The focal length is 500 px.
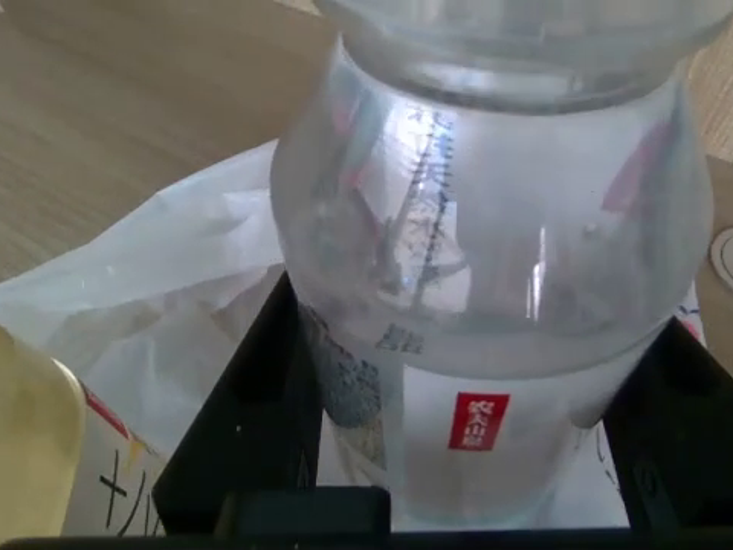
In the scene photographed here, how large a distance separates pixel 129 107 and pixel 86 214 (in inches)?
3.54

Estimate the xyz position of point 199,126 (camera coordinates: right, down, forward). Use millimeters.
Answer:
(-97, -88, 301)

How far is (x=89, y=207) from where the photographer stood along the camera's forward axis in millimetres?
266

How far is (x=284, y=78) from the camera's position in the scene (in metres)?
0.327

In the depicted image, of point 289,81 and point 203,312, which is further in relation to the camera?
point 289,81

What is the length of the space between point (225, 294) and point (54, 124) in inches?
7.40

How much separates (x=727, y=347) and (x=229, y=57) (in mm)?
337

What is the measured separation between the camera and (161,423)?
0.184 metres

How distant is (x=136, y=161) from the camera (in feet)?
0.936

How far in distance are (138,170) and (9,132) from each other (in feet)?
0.301

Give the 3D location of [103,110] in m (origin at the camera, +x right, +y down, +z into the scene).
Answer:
(-0.159, -0.100, 0.315)

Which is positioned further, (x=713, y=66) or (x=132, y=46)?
(x=132, y=46)

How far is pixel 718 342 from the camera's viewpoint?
20.3 cm

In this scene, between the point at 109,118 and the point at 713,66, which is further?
the point at 109,118

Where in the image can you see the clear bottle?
(486, 262)

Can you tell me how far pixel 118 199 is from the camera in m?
0.268

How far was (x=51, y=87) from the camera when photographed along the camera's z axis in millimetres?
333

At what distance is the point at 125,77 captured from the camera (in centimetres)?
33.6
